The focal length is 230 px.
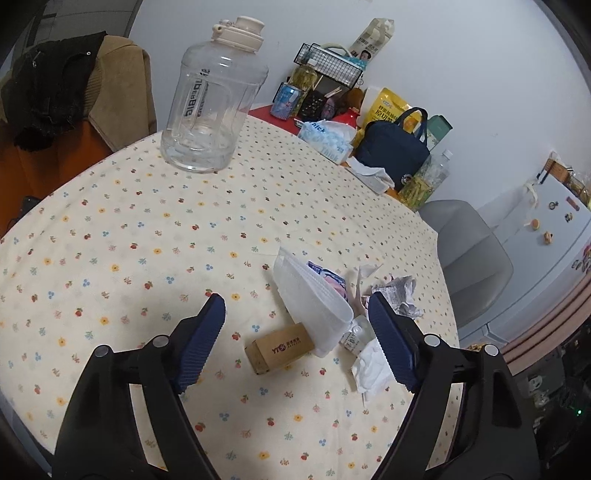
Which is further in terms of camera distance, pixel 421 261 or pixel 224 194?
pixel 421 261

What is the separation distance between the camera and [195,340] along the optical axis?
7.1cm

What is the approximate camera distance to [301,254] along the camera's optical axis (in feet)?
0.933

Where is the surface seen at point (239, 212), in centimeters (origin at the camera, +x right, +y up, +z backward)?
(-7.1, 3.0, -28.3)

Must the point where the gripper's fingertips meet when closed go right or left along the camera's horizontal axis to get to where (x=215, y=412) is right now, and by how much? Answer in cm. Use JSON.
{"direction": "left", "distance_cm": 6.0}

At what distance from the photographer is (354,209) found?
0.444 m

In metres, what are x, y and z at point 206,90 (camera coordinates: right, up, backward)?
(-0.108, 0.178, -0.219)

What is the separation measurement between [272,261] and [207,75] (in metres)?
0.237

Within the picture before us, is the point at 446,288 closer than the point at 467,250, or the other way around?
the point at 446,288

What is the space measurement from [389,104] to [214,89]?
2.382 feet

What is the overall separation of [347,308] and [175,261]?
0.160 meters

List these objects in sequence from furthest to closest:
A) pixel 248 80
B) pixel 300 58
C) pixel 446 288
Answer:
pixel 300 58
pixel 446 288
pixel 248 80

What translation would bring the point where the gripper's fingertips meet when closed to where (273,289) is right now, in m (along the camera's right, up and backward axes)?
(-0.023, -0.020, -0.100)

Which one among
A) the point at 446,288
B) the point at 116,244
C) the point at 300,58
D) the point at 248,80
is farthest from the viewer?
the point at 300,58

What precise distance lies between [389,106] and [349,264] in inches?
27.74

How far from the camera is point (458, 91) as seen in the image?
677 millimetres

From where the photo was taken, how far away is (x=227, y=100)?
9.48 inches

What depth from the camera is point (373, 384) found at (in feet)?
0.617

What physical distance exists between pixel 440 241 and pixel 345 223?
0.589 meters

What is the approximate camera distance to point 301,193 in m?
0.385

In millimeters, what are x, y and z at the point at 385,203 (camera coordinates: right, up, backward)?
(237, 87, -560)

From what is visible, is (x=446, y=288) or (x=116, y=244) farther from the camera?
(x=446, y=288)

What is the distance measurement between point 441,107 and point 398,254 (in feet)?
2.797

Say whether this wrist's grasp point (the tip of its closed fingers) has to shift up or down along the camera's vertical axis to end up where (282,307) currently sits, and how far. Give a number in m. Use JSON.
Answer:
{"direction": "down", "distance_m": 0.036}

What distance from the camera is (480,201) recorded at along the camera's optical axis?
95.0 cm

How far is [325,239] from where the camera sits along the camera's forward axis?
329mm

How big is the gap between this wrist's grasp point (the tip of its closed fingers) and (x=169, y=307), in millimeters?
114
